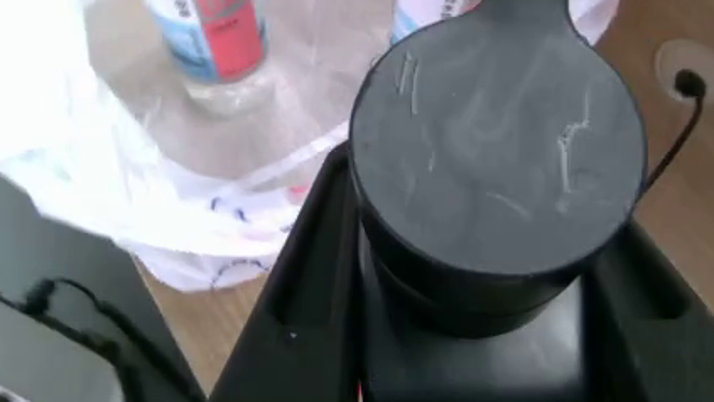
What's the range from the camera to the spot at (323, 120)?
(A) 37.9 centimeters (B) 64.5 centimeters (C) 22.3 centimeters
(A) 37.9 centimeters
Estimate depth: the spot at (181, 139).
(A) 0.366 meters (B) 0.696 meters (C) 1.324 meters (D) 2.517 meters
(A) 0.366 meters
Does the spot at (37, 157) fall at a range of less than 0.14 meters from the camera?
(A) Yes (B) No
(B) No
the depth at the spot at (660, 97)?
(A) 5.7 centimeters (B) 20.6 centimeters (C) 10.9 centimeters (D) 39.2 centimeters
(D) 39.2 centimeters
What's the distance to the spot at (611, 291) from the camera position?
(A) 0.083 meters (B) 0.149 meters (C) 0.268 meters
(A) 0.083 meters
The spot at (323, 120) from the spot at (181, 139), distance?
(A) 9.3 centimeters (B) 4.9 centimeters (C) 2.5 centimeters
(A) 9.3 centimeters
